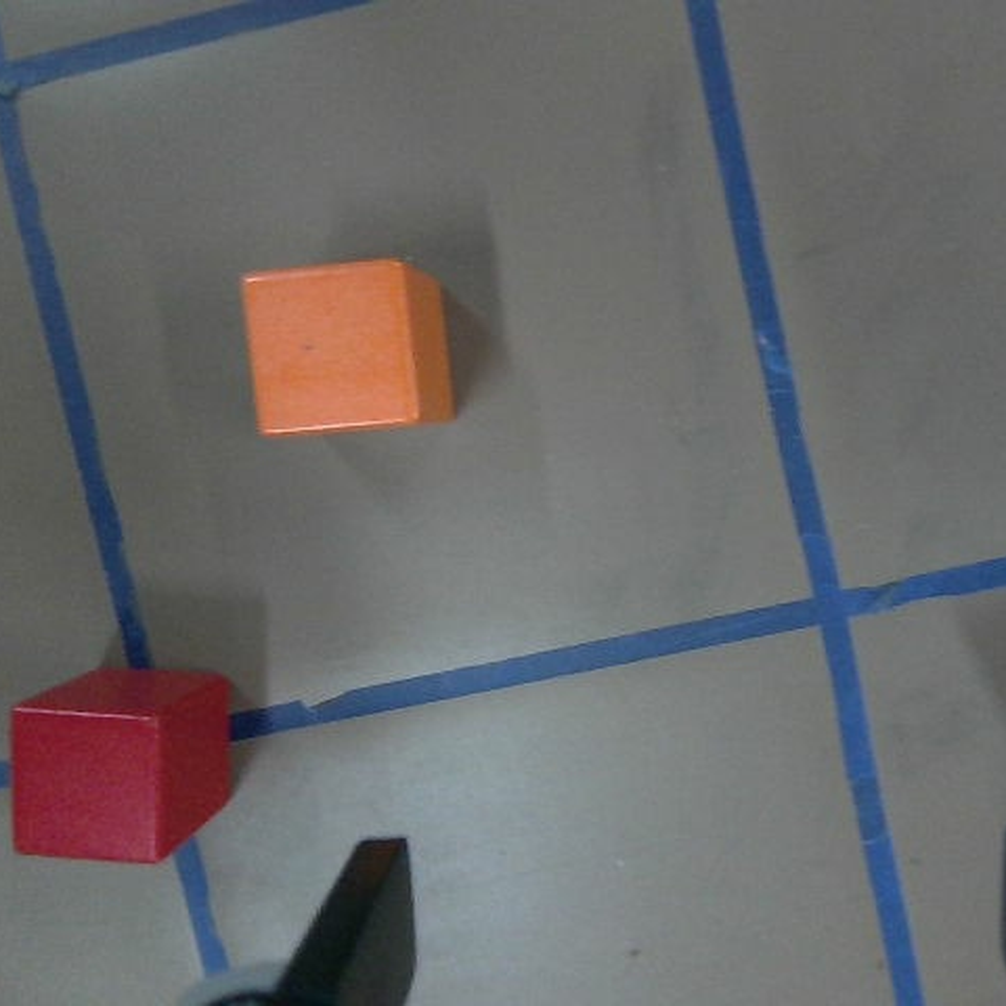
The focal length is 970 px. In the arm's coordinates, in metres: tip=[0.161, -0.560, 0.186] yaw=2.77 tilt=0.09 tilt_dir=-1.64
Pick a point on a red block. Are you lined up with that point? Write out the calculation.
Red block: at (118, 753)
Going straight down, the gripper lands at: (679, 655)
Offset right in the picture ≈ -0.176 m
Offset up in the picture ≈ -0.020 m
Picture right, in the arm's axes = (cos(yaw), sin(yaw)) = (cos(2.77), sin(2.77)) = (-0.932, 0.363)
Picture up, in the arm's axes = (-sin(yaw), cos(yaw)) = (-0.363, -0.932)
Move = offset right × picture right + offset up × picture up = -0.176 × (-0.932, 0.363) + (-0.020) × (-0.363, -0.932) = (0.171, -0.045) m
New position = tip + move = (0.161, -0.560) + (0.171, -0.045) = (0.332, -0.605) m
Length of the move = √(0.171² + (-0.045)²) = 0.177 m
Lined up (within 0.02 m)? 0.177 ≥ 0.02, so no
